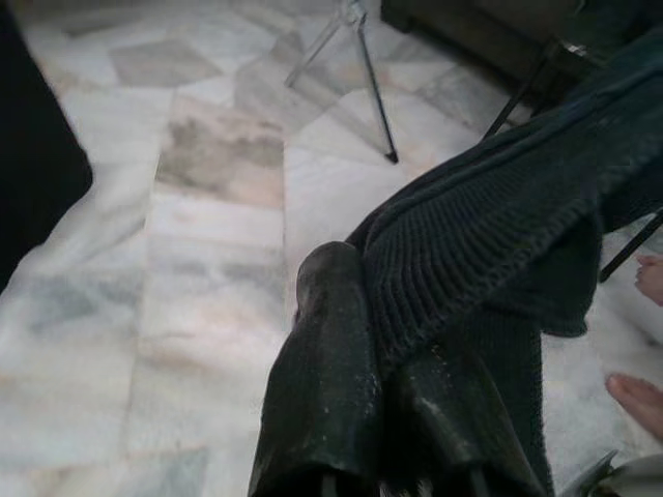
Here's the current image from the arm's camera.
Looking through the camera, the surface at 157,433 is about 25.9 inches away.
From the camera's viewpoint, the farther of the surface at 205,104 and the surface at 227,263 is the surface at 205,104.
Of the surface at 142,254 and the surface at 155,358, the more distant from the viewpoint is the surface at 142,254.
